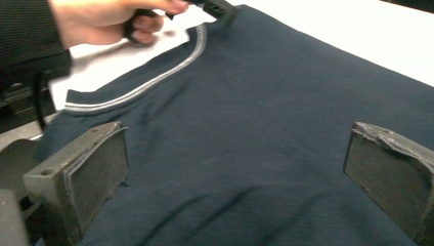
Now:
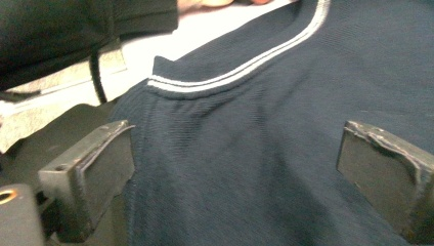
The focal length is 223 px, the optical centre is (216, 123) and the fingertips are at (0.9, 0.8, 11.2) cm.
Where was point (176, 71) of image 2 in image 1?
[84, 98]
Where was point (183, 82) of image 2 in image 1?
[89, 104]
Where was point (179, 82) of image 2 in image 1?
[86, 105]
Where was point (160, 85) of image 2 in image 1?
[70, 108]
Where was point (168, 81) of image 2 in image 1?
[77, 105]
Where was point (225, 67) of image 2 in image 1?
[122, 91]
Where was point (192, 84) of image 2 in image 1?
[96, 105]
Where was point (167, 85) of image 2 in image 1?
[76, 108]
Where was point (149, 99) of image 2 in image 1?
[61, 118]
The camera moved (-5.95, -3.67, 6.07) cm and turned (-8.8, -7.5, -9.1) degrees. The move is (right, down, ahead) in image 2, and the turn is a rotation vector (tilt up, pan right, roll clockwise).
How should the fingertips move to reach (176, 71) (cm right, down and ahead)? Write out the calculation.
In image 1: (84, 98)
Lens distortion: small
Without the rotation = (84, 98) rotated by (8.8, 7.5, 9.1) degrees = (125, 47)
Shift in x = 125 − 176 = -51 px
Pixels from centre = 125 − 216 = -91 px
Depth = (focal length × move right − pixels from centre × move ahead) / shift = (223 × (-5.95) − (-91) × 6.07) / (-51) = (-1326.85 − (-552.37)) / (-51) = -774.48 / (-51) = 15.2 cm
Right of the camera = (x − centre x) × depth / focal length = (176 − 216) × 15.2 / 223 = -2.7 cm
Down from the camera = (y − centre y) × depth / focal length = (71 − 123) × 15.2 / 223 = -3.5 cm
Offset = (right, down, depth) − fingertips = (-2.7, -3.5, 15.2) − (0.9, 0.8, 11.2) = (-3.6, -4.3, 4.0) cm
Is that point where the fingertips would close? no
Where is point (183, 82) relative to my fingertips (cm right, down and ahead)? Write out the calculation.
In image 1: (89, 104)
Lens distortion: small
Without the rotation = (89, 104) rotated by (8.8, 7.5, 9.1) degrees = (129, 54)
Shift in x = 129 − 183 = -54 px
Pixels from centre = 129 − 216 = -87 px
Depth = (focal length × move right − pixels from centre × move ahead) / shift = (223 × (-5.95) − (-87) × 6.07) / (-54) = (-1326.85 − (-528.09)) / (-54) = -798.76 / (-54) = 14.8 cm
Right of the camera = (x − centre x) × depth / focal length = (183 − 216) × 14.8 / 223 = -2.2 cm
Down from the camera = (y − centre y) × depth / focal length = (82 − 123) × 14.8 / 223 = -2.7 cm
Offset = (right, down, depth) − fingertips = (-2.2, -2.7, 14.8) − (0.9, 0.8, 11.2) = (-3.1, -3.5, 3.6) cm
Is that point where the fingertips would close? no
